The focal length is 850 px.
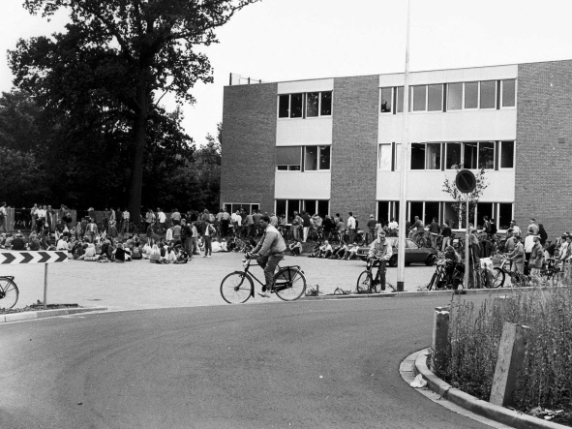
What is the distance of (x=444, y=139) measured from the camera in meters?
46.9

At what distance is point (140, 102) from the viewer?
51.2 metres

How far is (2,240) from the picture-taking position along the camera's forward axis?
40242 millimetres

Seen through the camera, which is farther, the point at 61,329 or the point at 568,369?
the point at 61,329

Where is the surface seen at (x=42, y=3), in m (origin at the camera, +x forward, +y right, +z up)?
(50.93, -14.67, 12.69)

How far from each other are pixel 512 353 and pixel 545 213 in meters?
37.0

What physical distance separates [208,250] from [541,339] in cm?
3149

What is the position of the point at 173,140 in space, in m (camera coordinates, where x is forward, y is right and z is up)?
(55.95, -7.42, 4.86)

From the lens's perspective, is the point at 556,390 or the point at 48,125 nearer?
the point at 556,390

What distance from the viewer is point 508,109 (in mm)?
44699

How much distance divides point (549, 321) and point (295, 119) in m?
43.8

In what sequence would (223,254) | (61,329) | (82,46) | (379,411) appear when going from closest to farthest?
(379,411) < (61,329) < (223,254) < (82,46)

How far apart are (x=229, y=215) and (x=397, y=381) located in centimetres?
4010

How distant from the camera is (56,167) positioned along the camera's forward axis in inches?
2094

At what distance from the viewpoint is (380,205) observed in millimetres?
48959

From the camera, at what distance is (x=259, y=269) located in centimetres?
2889

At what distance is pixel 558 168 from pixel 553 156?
28.1 inches

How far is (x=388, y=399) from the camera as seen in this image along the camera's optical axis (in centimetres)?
863

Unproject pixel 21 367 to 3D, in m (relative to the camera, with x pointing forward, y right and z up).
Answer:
(9.86, -3.08, -1.78)

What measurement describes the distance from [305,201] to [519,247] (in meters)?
26.9

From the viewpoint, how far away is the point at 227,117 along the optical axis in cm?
5463

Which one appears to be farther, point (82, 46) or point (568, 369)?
point (82, 46)

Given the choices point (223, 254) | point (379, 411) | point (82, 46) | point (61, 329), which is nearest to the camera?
point (379, 411)
